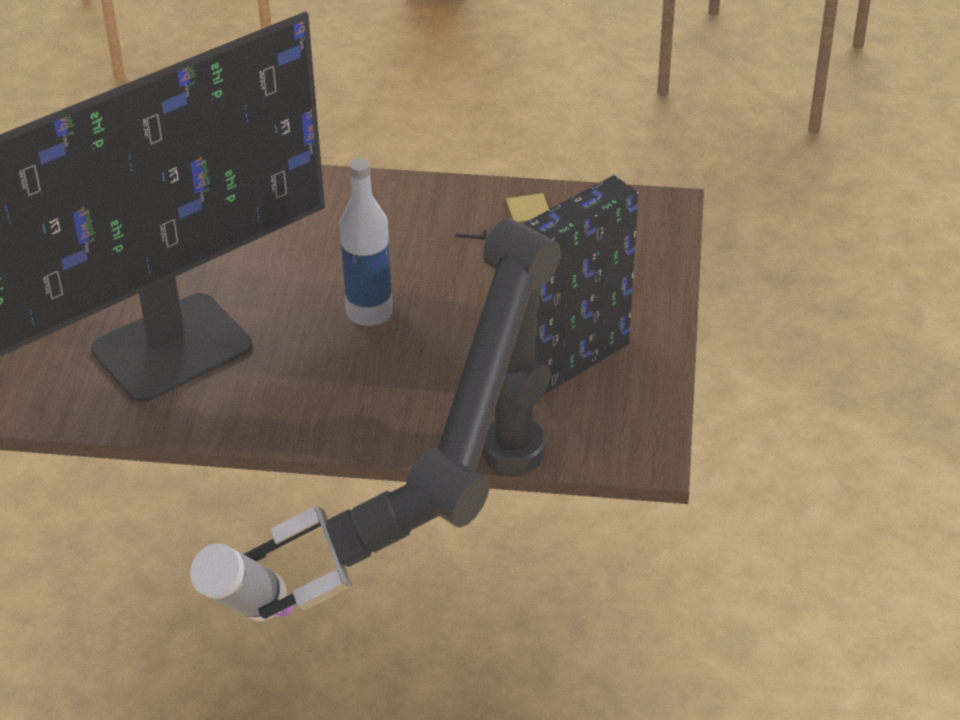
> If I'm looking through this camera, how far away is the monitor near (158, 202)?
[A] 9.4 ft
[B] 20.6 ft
[A] 9.4 ft
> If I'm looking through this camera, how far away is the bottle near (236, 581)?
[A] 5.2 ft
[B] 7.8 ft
[B] 7.8 ft
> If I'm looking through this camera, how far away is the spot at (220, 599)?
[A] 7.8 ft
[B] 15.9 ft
[A] 7.8 ft
